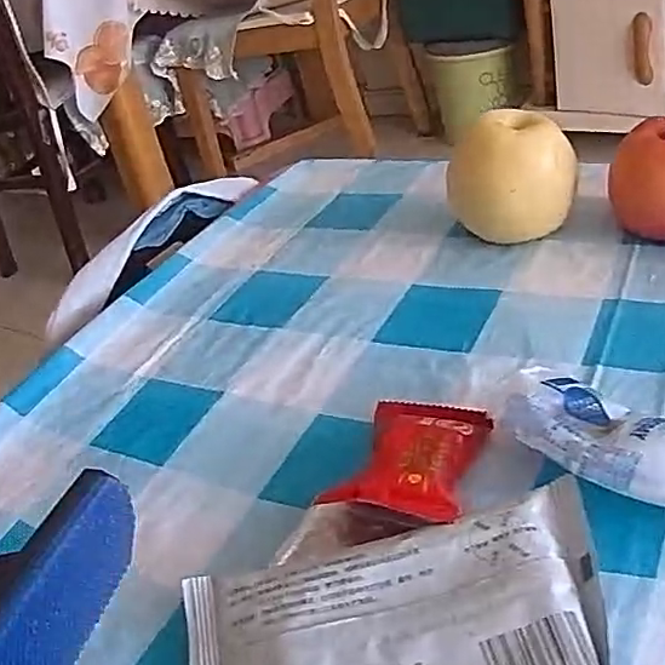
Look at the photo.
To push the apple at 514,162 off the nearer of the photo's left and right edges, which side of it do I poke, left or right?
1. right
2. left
2. left
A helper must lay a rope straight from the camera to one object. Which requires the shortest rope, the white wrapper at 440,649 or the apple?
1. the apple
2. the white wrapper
2. the white wrapper
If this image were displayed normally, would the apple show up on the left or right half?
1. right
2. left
1. right
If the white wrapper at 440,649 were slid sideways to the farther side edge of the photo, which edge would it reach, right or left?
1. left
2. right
1. left
